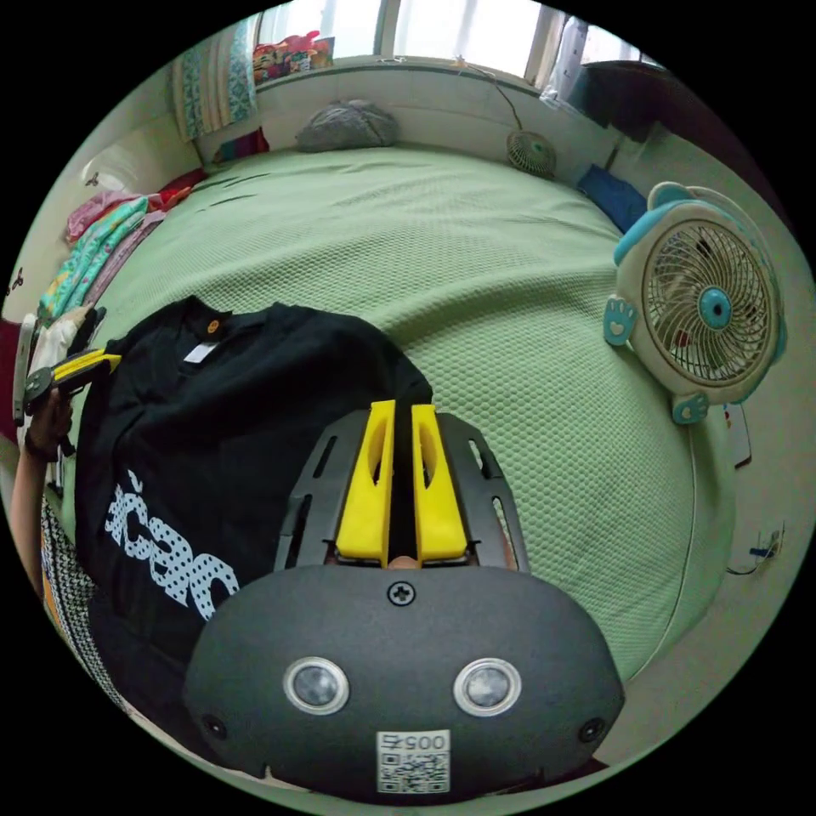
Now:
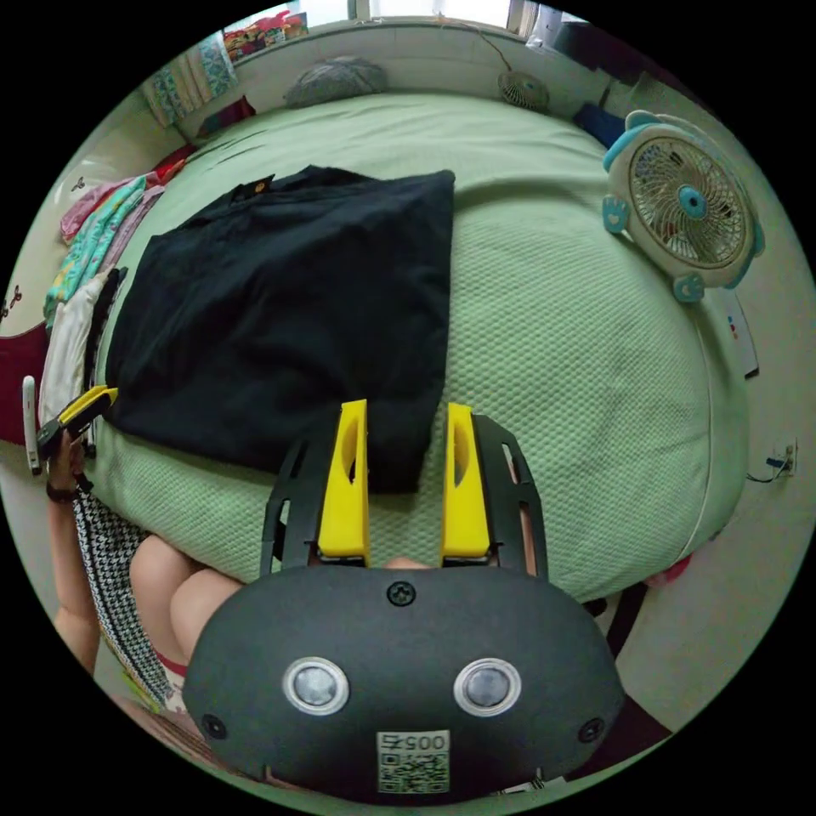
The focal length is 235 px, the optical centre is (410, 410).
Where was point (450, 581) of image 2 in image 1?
on the gripper
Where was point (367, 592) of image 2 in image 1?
on the gripper
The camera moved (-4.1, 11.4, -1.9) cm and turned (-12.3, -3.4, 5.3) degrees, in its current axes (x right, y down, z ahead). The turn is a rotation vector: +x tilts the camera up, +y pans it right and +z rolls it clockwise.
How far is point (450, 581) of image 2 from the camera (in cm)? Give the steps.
Same point in image 1: it moves with the camera, so can't triangulate
Depth by eye ≈ 4.6 cm
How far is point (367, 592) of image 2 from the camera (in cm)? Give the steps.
Same point in image 1: it moves with the camera, so can't triangulate
Depth by eye ≈ 4.4 cm
